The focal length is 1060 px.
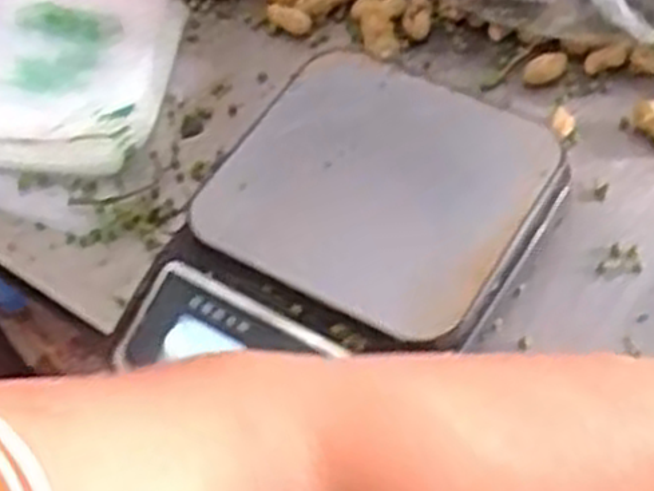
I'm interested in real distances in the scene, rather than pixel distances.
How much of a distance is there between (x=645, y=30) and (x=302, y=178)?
204 mm

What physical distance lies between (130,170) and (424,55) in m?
0.193

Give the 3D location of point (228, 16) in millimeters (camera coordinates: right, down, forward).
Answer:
(-63, -145, 676)

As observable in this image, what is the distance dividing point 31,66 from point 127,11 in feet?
0.233

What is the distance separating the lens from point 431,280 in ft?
1.593

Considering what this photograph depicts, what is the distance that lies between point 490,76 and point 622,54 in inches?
3.00

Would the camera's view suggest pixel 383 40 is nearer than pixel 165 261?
No

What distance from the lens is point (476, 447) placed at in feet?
0.974

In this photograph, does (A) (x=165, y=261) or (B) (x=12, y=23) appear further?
(B) (x=12, y=23)

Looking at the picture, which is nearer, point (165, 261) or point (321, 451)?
point (321, 451)

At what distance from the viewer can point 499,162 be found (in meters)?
0.517

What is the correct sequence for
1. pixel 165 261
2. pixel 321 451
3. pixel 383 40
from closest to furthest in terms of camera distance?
pixel 321 451 → pixel 165 261 → pixel 383 40

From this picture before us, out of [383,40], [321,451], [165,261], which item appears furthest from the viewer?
[383,40]

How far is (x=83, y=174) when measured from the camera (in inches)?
23.15

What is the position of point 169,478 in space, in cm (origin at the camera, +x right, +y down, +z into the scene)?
(-3.8, 5.6, 25.0)

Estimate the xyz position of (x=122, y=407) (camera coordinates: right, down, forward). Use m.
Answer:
(-0.052, 0.041, 0.264)

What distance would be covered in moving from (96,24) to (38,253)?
169mm

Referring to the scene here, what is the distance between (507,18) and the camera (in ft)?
2.081

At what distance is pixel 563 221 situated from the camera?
55.9cm

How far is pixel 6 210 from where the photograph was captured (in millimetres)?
587

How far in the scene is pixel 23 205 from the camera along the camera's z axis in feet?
1.934

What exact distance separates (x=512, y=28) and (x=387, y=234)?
199 mm

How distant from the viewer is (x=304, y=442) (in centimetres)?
27.3
